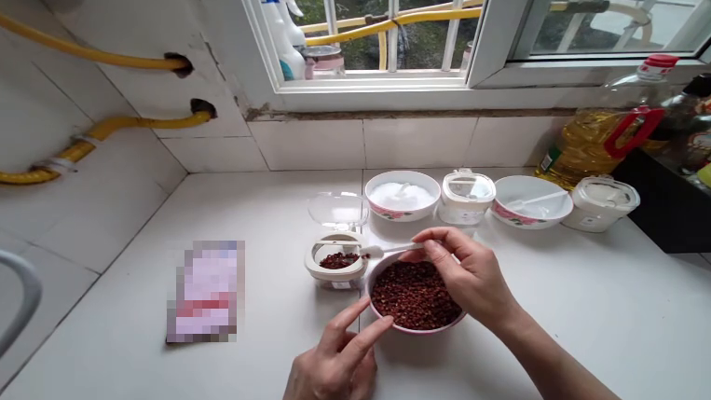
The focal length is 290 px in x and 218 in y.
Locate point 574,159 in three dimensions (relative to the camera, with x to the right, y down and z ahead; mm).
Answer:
(372, -92, 461)

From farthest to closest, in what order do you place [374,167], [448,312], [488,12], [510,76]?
[374,167], [510,76], [488,12], [448,312]

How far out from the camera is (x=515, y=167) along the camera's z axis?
0.588 m

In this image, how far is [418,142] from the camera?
530 millimetres

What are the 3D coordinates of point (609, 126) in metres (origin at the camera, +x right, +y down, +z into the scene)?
(0.380, -0.145, 0.398)

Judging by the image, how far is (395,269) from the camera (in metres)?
0.382

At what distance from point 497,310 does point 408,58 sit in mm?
8236

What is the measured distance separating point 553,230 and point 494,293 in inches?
10.83

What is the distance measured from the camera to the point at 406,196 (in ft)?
1.486

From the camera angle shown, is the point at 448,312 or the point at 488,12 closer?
the point at 448,312

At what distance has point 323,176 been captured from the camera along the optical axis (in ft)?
1.965

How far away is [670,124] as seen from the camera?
423mm

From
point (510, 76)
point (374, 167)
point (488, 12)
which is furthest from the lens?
point (374, 167)

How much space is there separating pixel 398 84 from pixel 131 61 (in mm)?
379

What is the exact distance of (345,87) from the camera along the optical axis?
496 millimetres

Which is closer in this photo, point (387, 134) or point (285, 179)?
point (387, 134)

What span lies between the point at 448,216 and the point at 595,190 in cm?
21.7

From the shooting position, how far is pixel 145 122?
496 mm

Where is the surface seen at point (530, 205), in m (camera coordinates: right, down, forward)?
(0.289, 0.012, 0.461)

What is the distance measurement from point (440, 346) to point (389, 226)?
0.719ft

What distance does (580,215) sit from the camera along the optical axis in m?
0.417

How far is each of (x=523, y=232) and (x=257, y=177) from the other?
1.681ft

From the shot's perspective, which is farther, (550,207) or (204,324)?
(550,207)
